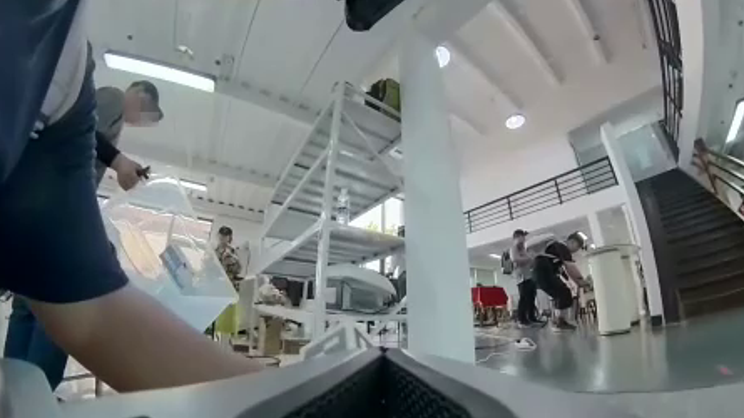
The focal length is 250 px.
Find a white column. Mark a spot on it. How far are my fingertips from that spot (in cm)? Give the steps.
Where the fingertips would meet: pixel (375, 346), depth: about 10.7 cm
White column: pixel (435, 224), depth: about 122.1 cm
Ahead = object depth - fingertip depth = 122.1 - 10.7 = 111.4 cm
Right of the fingertips: about 22.6 cm
Down from the fingertips: about -6.9 cm
Distance = sqrt(ahead^2 + right^2 + down^2) = sqrt(111.4^2 + 22.6^2 + (-6.9)^2) = 113.9 cm
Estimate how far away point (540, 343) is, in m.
1.834
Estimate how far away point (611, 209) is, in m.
4.964
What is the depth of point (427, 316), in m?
1.107
